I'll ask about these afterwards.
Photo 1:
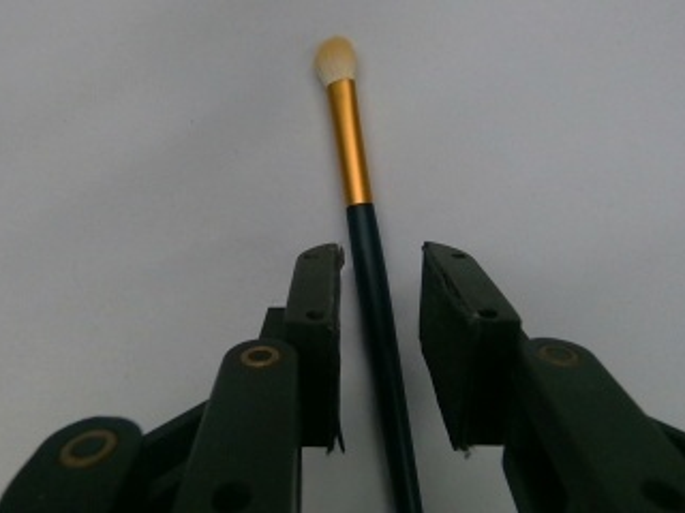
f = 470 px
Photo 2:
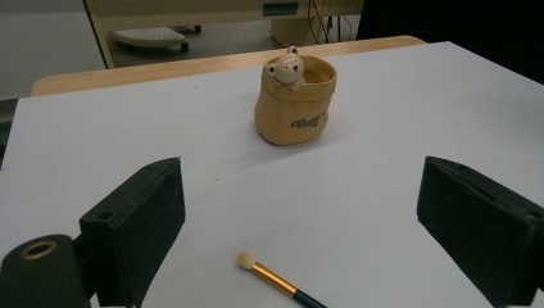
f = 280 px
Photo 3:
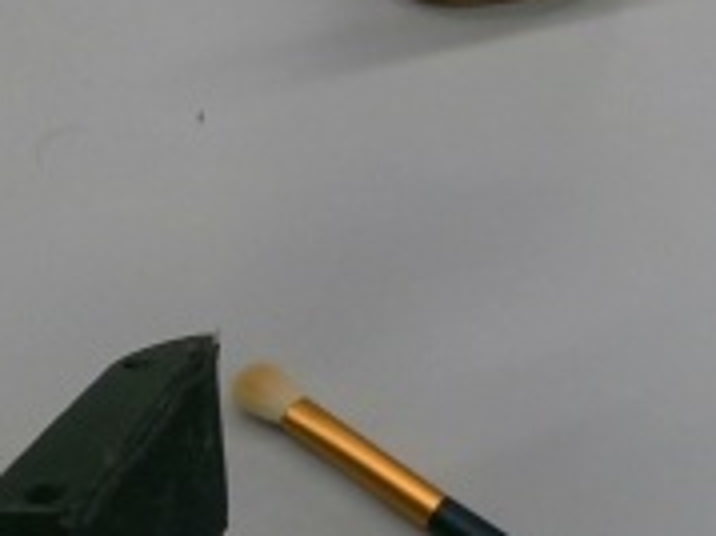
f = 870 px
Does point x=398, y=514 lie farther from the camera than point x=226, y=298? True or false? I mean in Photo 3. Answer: false
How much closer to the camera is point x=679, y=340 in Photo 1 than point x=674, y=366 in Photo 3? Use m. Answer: 0.062 metres
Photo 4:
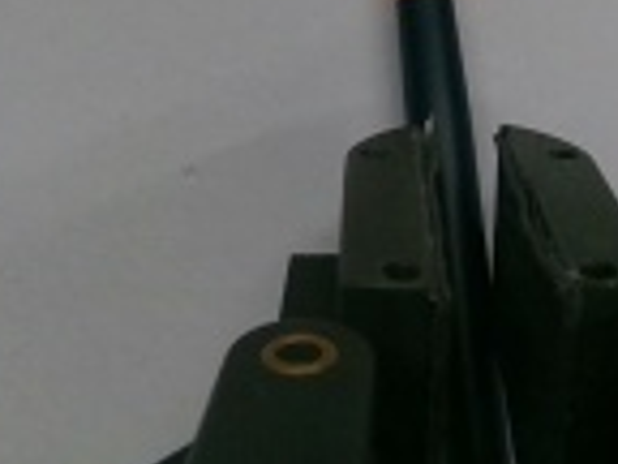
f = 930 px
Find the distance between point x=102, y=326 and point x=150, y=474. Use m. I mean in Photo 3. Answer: 0.121 metres
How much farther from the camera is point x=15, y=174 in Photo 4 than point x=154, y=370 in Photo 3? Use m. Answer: 0.027 metres
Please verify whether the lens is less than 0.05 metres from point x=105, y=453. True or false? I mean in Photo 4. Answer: false
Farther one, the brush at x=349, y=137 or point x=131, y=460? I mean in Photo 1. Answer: the brush at x=349, y=137
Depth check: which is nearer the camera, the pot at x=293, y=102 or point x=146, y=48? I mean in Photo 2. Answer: the pot at x=293, y=102
